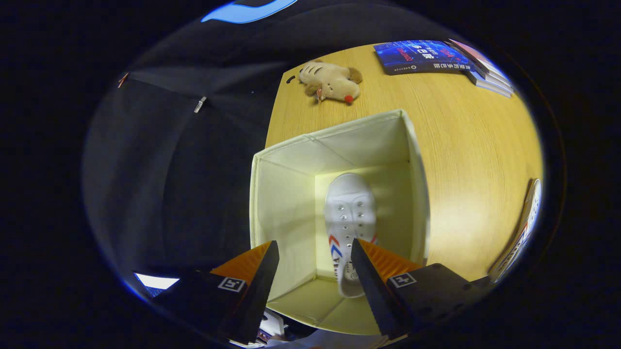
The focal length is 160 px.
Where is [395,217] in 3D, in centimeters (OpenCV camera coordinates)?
(13.3, 6.9, 23.3)

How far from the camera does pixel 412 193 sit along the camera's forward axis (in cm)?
22.2

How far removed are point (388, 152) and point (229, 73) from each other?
30.55 inches

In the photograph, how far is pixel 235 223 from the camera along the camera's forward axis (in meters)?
0.681

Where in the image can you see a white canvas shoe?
(350,220)

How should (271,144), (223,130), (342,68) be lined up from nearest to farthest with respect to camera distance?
(342,68) → (271,144) → (223,130)

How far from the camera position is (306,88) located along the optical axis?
0.304 m

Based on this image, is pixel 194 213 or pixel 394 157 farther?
pixel 194 213

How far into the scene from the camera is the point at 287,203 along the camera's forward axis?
254 millimetres

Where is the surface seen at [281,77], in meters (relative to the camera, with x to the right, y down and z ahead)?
(-0.161, -0.563, 0.592)

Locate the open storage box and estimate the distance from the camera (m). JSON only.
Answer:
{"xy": [286, 194], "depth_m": 0.254}

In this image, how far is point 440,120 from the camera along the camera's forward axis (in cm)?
20.9

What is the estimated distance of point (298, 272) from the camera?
9.97 inches

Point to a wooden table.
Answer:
(465, 146)

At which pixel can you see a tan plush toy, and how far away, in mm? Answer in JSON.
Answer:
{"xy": [330, 81], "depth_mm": 291}

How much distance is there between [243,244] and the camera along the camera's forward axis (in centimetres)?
69.1

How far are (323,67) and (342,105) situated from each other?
13.5cm

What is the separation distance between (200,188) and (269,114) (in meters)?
0.563

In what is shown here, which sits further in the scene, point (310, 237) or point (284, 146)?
point (310, 237)

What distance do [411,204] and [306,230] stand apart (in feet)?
0.639

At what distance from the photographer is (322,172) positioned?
30.2 cm
